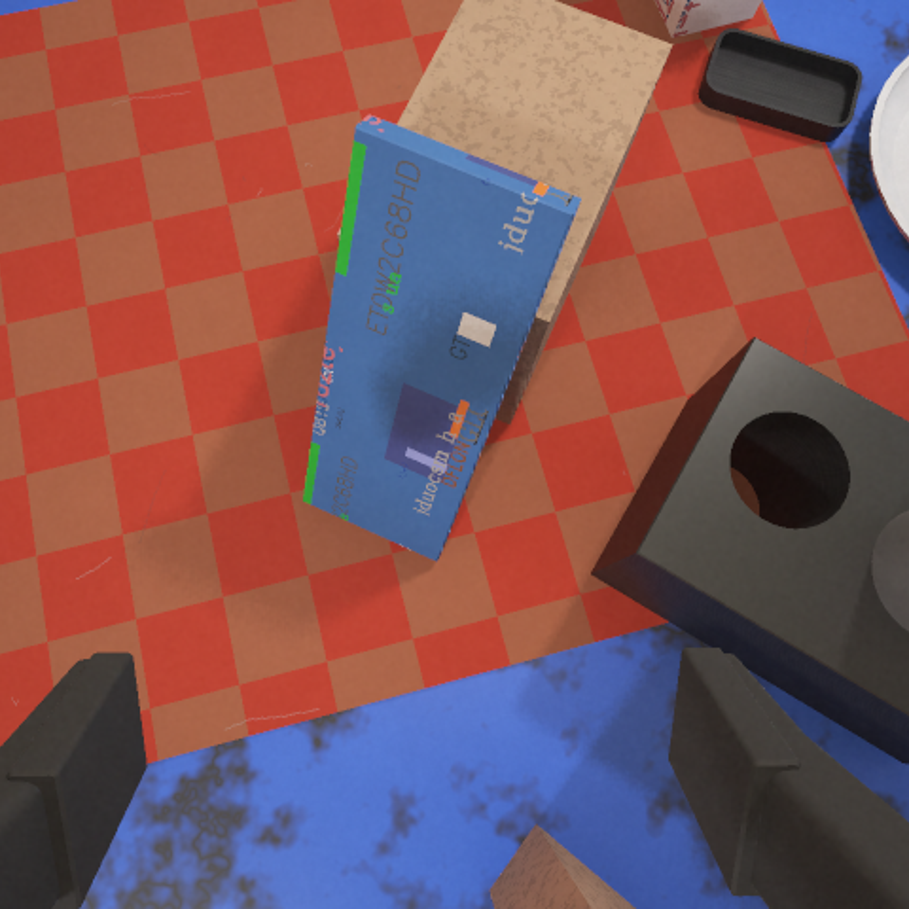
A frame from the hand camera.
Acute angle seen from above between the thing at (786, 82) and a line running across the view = 19 degrees
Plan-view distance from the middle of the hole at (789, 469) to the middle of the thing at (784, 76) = 19 centimeters
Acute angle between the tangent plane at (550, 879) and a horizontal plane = 90 degrees
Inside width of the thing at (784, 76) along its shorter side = 3 centimeters
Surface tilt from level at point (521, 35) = 0 degrees
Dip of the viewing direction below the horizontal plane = 75 degrees
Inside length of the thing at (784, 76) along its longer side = 6 centimeters
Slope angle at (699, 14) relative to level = 90 degrees
